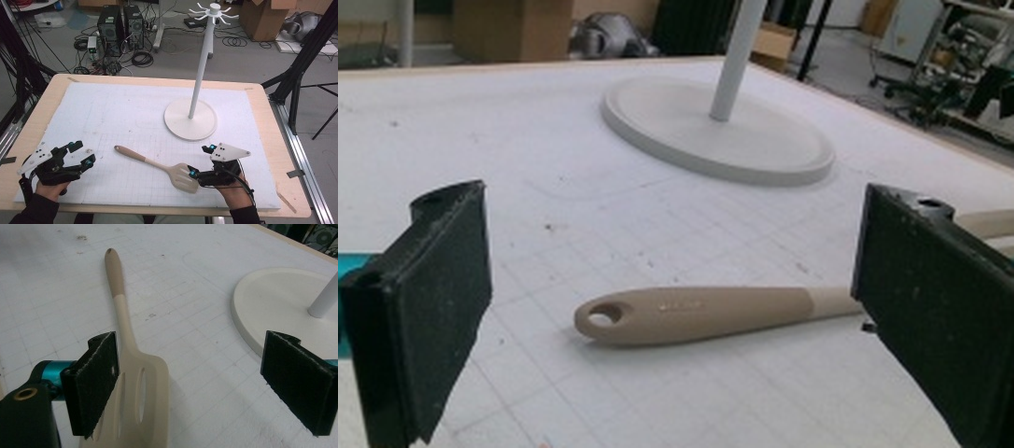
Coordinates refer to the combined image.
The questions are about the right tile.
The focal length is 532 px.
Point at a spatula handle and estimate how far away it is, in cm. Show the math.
Pixel: (690, 312)
Edge pixels: (717, 288), (717, 337)
Apparent span = 337 − 288 = 49 px
Real span ≈ 2.1 cm
Depth = focal length × real span / apparent span = 532 × 2.1 / 49 = 22.8 cm
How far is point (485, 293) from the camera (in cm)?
9.6
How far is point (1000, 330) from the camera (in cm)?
6.6
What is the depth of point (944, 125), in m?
3.244
